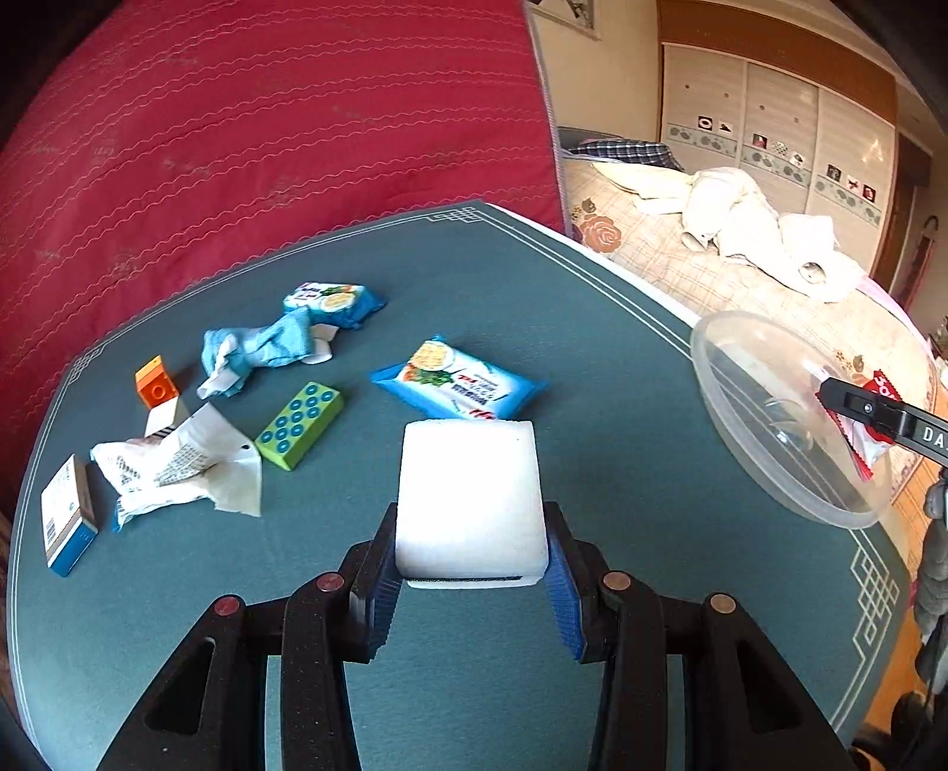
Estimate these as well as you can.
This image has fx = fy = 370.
<question>A crop window is centered on the white foam block @ (471, 502). To re-center it on the green studded brick @ (300, 424), which way should it slide, right or left?</question>
<answer>left</answer>
<question>Which side of the green studded brick @ (300, 424), left or right in the camera view, faces away from the white foam block @ (471, 502)?</question>
<answer>left</answer>
<question>If a radar at the camera scanned the scene, which of the white foam block @ (471, 502) or the green studded brick @ (300, 424) would give the shorter echo delay?</question>
<answer>the white foam block</answer>
